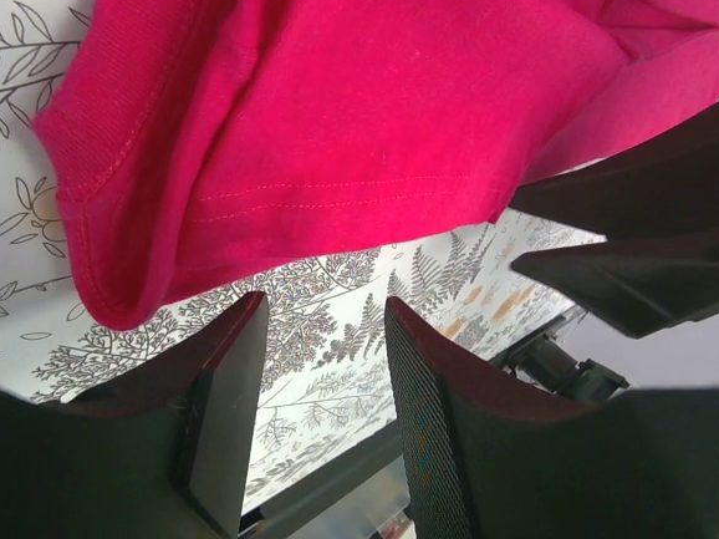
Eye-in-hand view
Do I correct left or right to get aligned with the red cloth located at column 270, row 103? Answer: Left
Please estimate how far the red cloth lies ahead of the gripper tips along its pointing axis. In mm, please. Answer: Approx. 19 mm
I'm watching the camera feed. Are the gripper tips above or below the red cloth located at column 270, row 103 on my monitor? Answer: Below
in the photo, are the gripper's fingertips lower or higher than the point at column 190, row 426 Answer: Higher
